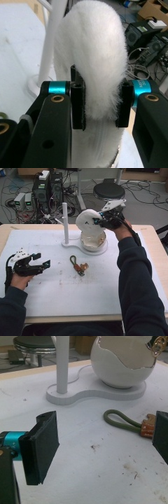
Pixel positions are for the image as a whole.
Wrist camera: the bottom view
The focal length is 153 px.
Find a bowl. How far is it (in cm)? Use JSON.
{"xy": [122, 364], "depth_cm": 27.1}
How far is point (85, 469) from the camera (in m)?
0.183
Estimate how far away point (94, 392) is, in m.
0.313
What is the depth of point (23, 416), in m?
0.241
